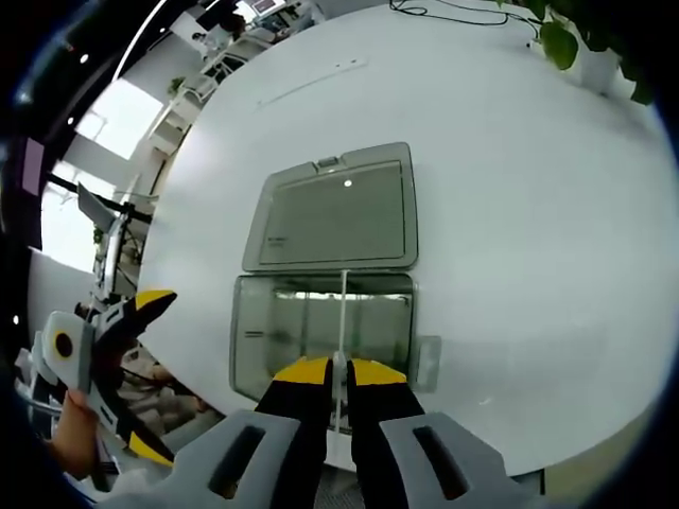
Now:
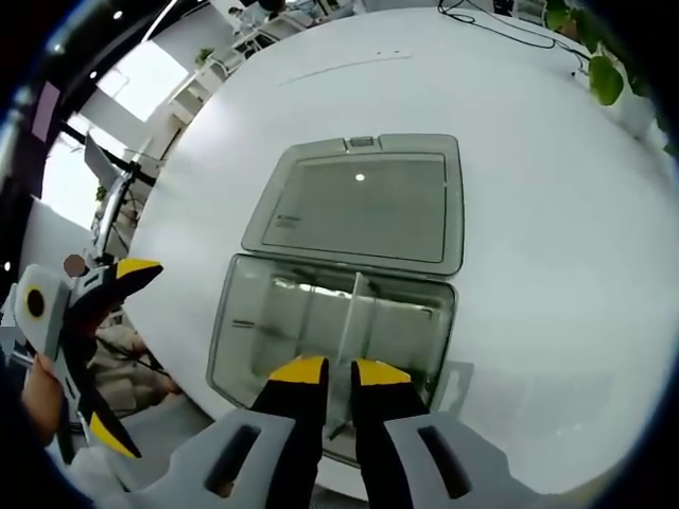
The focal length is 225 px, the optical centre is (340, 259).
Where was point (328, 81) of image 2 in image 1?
[295, 101]
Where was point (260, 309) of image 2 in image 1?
[266, 319]
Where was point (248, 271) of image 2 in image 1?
[252, 289]
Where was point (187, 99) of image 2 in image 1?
[166, 130]
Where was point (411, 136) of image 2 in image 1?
[369, 149]
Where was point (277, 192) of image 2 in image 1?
[265, 217]
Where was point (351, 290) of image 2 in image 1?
[341, 290]
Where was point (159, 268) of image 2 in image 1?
[173, 295]
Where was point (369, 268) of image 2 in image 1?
[348, 271]
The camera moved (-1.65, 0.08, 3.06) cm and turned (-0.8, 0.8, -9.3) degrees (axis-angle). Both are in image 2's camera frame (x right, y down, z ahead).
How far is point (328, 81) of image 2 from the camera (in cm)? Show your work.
In image 1: (295, 101)
Lens distortion: too large to triangulate
Estimated depth ~ 28.4 cm
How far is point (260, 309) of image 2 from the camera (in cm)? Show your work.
In image 1: (266, 319)
Lens distortion: small
With the camera's turn undone = (266, 319) rotated by (0.8, -0.8, 9.3) degrees = (254, 303)
Disparity in x = 254 - 260 = -6 px, too small to triangulate
Estimated depth ~ 19.1 cm
